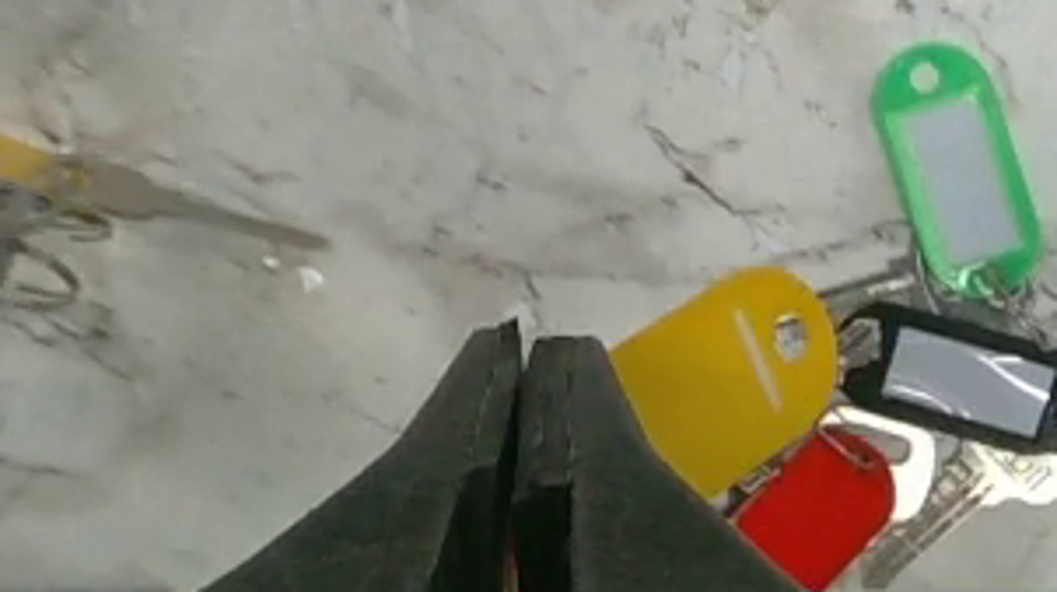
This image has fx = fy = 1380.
Would the gripper, opening to 4 centimeters, be wide enough for the green tag at (953,155)?
Options: No | Yes
-> Yes
Which 3D move takes the black tag at (967,380) to the green tag at (953,155), stated as camera left/right, up/down and forward/back distances?
Options: 0.3 centimeters left / 4.2 centimeters up / 0.3 centimeters back | 0.3 centimeters left / 4.2 centimeters down / 0.3 centimeters back
-> 0.3 centimeters left / 4.2 centimeters up / 0.3 centimeters back
